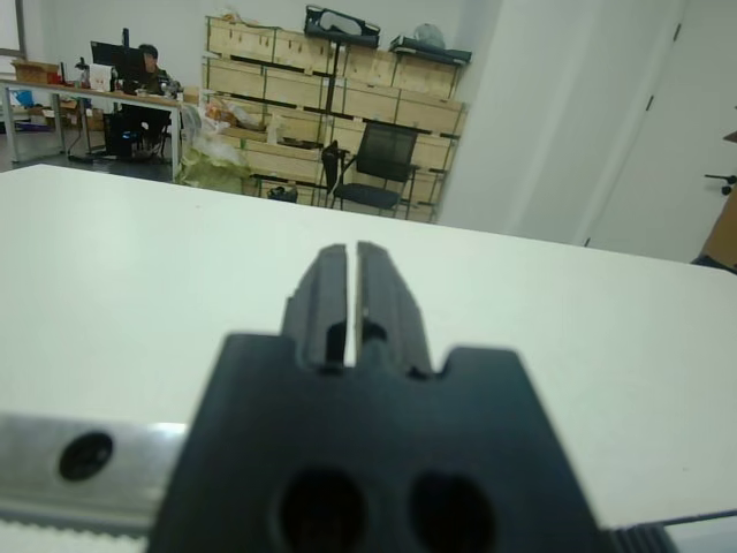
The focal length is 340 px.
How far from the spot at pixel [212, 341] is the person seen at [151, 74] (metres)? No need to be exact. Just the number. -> 3.32
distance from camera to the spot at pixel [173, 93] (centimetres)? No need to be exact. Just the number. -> 276
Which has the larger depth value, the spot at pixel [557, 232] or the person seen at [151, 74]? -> person seen at [151, 74]
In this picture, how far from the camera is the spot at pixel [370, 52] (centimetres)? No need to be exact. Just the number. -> 270
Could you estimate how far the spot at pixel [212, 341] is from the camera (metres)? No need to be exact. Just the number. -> 0.24
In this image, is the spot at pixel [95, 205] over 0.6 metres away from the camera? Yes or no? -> no
